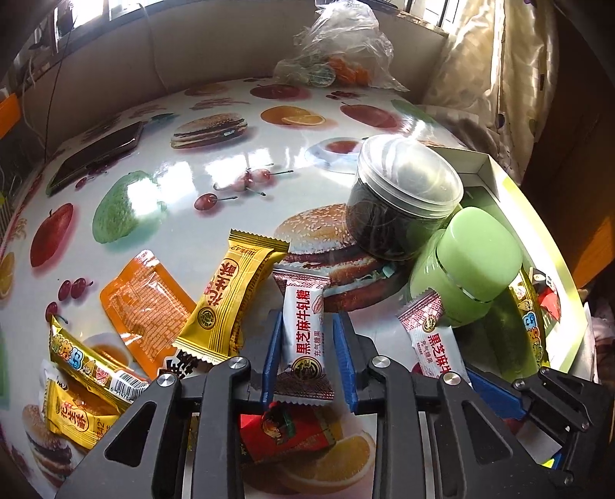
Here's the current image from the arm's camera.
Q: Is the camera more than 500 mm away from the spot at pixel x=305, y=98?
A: No
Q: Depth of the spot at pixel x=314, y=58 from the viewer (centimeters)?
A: 30.2 cm
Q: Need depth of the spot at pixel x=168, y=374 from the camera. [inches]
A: 2.7 in
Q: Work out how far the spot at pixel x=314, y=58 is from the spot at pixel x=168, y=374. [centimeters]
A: 45.8 cm
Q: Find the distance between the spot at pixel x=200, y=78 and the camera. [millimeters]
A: 342 mm
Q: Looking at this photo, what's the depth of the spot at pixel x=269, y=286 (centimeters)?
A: 13.9 cm
